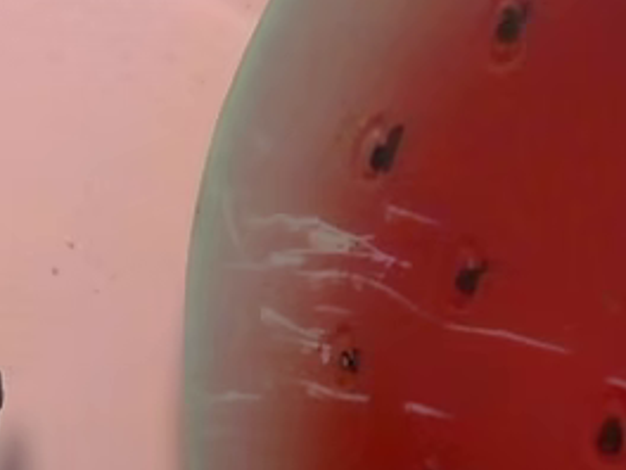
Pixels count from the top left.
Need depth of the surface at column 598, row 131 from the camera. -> approximately 2.9 inches
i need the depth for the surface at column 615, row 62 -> approximately 2.9 inches
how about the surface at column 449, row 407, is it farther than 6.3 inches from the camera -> no
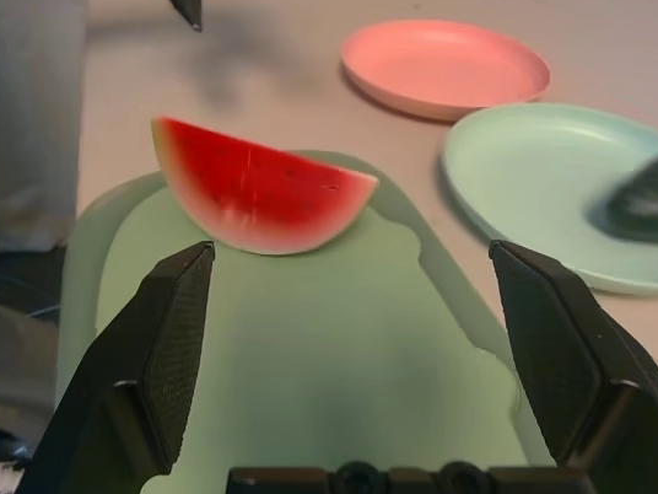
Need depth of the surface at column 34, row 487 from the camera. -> approximately 2.5 inches
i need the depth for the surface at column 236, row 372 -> approximately 8.8 inches
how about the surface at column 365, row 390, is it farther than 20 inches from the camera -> no
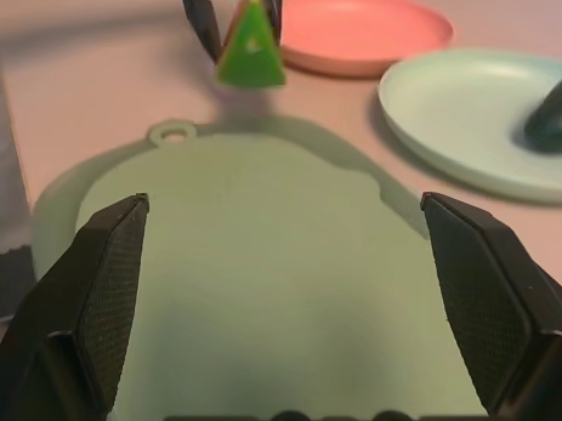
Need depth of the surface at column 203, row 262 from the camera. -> approximately 9.5 inches
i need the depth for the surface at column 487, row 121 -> approximately 14.3 inches
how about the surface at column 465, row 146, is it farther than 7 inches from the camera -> yes
